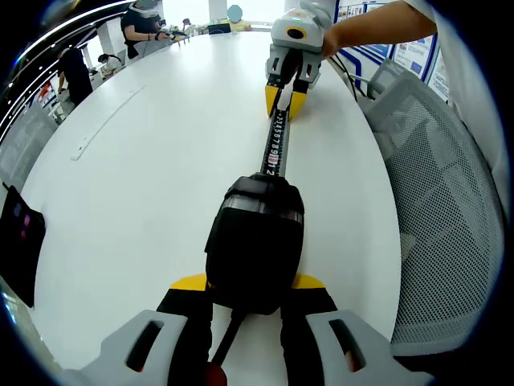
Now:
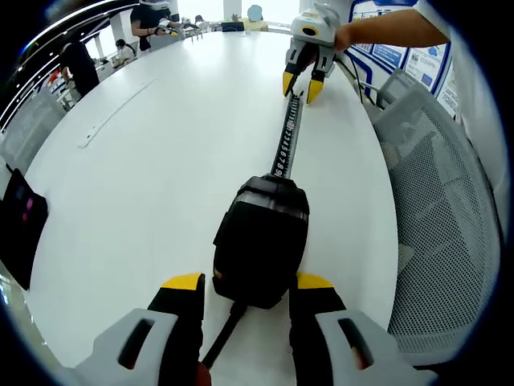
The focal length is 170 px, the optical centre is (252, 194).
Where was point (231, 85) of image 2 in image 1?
[219, 87]
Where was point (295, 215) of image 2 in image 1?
[287, 217]
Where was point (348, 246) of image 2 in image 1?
[348, 242]
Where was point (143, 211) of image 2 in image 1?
[137, 220]
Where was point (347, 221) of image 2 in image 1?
[345, 216]
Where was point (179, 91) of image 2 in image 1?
[167, 97]
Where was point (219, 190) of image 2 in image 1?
[211, 194]
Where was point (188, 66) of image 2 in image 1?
[176, 71]
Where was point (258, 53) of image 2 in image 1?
[245, 54]
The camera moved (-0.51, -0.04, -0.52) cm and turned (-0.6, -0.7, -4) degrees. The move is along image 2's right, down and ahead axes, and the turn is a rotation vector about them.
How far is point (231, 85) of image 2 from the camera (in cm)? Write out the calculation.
Same point in image 1: (219, 87)
Lens distortion: too large to triangulate
Depth ~ 32.1 cm
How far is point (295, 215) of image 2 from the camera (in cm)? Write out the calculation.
Same point in image 1: (287, 217)
Lens distortion: small
With the camera's turn undone = (287, 217) rotated by (0.6, 0.7, 4) degrees = (287, 218)
Disparity in x = 287 - 295 = -8 px, too small to triangulate
Depth ~ 7.3 cm
